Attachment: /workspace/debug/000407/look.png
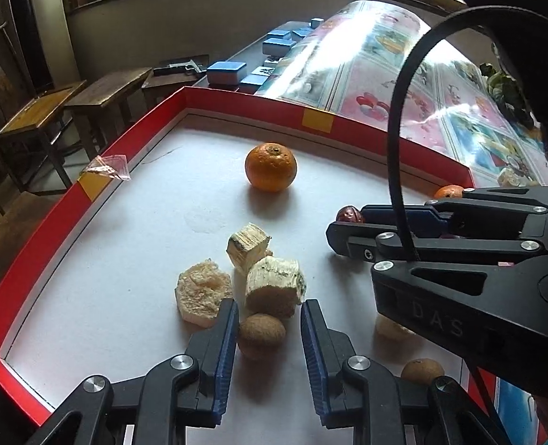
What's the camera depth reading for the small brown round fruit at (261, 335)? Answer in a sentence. The range from the camera to the small brown round fruit at (261, 335) is 11.1 centimetres.
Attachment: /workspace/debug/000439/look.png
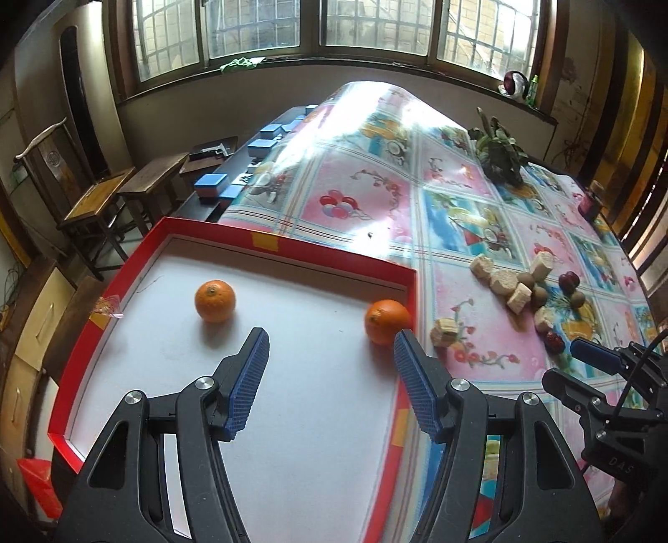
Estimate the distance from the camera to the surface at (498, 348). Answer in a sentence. In this image, the depth of the surface at (498, 348) is roughly 19.1 centimetres.
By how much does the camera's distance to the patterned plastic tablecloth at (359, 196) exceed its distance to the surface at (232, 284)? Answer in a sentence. The difference in camera distance, the patterned plastic tablecloth at (359, 196) minus the surface at (232, 284), is 9.0 centimetres.
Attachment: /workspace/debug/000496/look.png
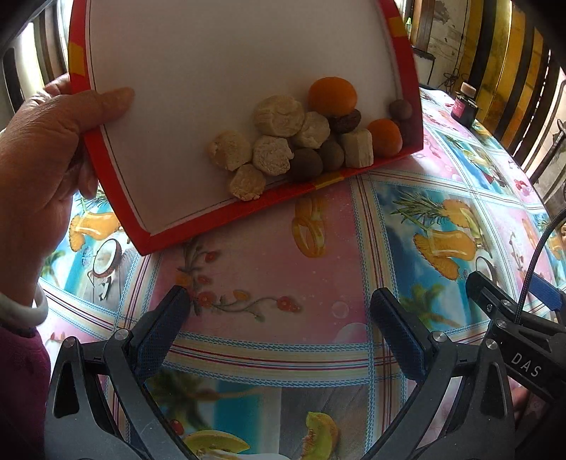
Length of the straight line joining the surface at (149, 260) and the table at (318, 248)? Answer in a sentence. The surface at (149, 260) and the table at (318, 248) sit about 11.1 centimetres from each other.
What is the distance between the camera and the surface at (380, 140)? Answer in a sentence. Seen from the camera, the surface at (380, 140) lies at a depth of 15.2 centimetres.
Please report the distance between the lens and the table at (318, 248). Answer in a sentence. From where the picture was taken, the table at (318, 248) is about 13.2 centimetres away.
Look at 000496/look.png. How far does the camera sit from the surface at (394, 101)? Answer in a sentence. The surface at (394, 101) has a depth from the camera of 15.1 centimetres.
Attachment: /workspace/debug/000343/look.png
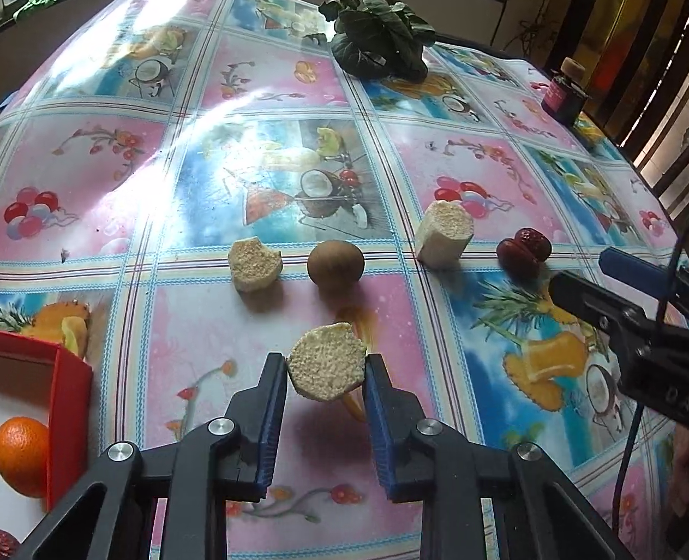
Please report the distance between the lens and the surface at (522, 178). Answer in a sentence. Seen from the camera, the surface at (522, 178) lies at a depth of 24.9 centimetres.
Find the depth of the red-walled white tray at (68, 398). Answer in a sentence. The scene depth at the red-walled white tray at (68, 398) is 9.4 centimetres.
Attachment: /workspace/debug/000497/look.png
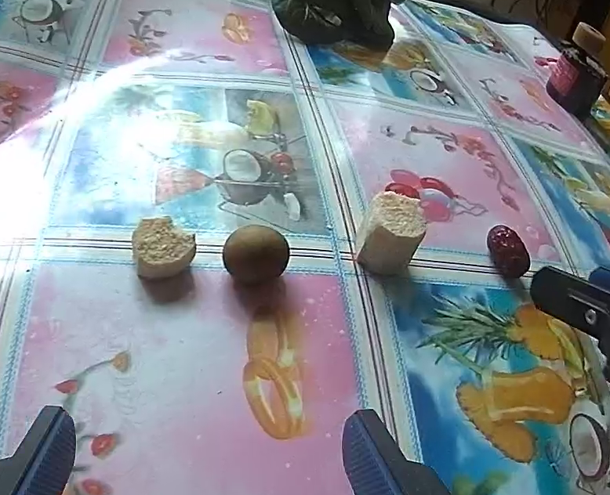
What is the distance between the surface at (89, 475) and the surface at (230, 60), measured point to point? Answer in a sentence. Measured point to point, the surface at (89, 475) and the surface at (230, 60) are 27.9 centimetres apart.
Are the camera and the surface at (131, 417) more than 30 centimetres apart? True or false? false
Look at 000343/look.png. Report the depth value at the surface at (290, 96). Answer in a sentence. The surface at (290, 96) is at a depth of 25.9 centimetres.
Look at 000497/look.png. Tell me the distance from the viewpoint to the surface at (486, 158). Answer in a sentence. Seen from the camera, the surface at (486, 158) lies at a depth of 31.4 centimetres.
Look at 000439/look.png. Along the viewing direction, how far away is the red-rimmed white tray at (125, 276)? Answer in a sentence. The red-rimmed white tray at (125, 276) lies at roughly 18.9 centimetres from the camera.
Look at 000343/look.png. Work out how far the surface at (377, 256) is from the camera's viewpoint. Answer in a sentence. The distance from the camera to the surface at (377, 256) is 17.7 centimetres.
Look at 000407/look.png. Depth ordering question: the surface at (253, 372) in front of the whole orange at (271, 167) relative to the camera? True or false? true
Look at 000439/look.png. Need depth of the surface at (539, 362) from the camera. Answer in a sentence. The camera sees the surface at (539, 362) at a depth of 17.8 centimetres.
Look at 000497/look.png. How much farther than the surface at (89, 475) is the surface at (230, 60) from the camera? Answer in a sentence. From the viewpoint, the surface at (230, 60) is farther than the surface at (89, 475) by approximately 18.9 centimetres.
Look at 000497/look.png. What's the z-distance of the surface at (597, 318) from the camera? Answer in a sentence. The distance between the camera and the surface at (597, 318) comes out to 15.6 centimetres.
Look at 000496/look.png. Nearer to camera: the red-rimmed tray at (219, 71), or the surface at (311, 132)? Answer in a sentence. Comparing how far the red-rimmed tray at (219, 71) and the surface at (311, 132) are from the camera, the nearer is the red-rimmed tray at (219, 71).
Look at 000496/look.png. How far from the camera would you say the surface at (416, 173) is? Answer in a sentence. The depth of the surface at (416, 173) is 17.7 centimetres.
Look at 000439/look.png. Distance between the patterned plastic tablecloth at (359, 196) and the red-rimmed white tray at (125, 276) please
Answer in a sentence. Measured point to point, the patterned plastic tablecloth at (359, 196) and the red-rimmed white tray at (125, 276) are 27.8 centimetres apart.
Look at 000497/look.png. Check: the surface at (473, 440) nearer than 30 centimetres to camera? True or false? true
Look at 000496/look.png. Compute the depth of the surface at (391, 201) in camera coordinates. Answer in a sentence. The surface at (391, 201) appears at a camera distance of 15.5 centimetres.
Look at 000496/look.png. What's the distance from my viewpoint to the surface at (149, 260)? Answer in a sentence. The picture puts the surface at (149, 260) at a depth of 12.5 centimetres.
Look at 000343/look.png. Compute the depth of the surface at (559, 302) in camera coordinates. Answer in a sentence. Looking through the camera, the surface at (559, 302) is about 14.3 centimetres away.
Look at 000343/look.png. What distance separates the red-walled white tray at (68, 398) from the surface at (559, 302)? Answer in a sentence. Measured in 3D, the distance from the red-walled white tray at (68, 398) to the surface at (559, 302) is 22.5 centimetres.
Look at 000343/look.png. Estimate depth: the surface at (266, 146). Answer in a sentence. The camera is separated from the surface at (266, 146) by 21.5 centimetres.
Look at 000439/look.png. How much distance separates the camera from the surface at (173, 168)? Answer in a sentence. Seen from the camera, the surface at (173, 168) lies at a depth of 99.6 centimetres.
